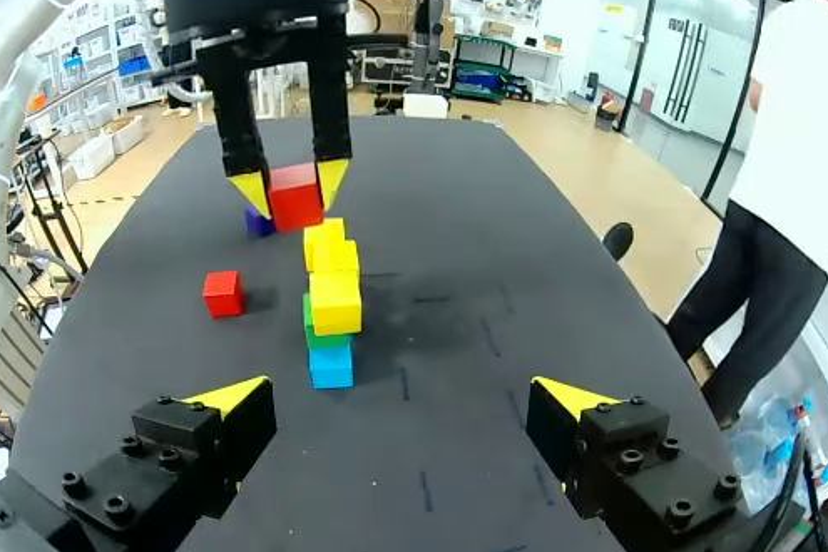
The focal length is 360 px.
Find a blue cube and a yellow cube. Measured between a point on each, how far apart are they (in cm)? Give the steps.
Blue cube: pixel (330, 363), depth ≈ 23.9 cm
Yellow cube: pixel (333, 291), depth ≈ 21.3 cm
Gap across the image ≈ 5.5 cm
Depth gap = 23.9 − 21.3 = 2.6 cm
Distance = √(gap across the image² + depth gap²) = √(5.5² + 2.6²) = 6.1 cm
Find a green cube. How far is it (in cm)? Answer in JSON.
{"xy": [308, 322], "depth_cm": 23.0}
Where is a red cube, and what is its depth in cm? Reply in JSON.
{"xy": [223, 291], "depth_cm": 27.5}
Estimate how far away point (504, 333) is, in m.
0.31
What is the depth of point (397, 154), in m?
0.58
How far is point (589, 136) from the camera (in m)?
3.29
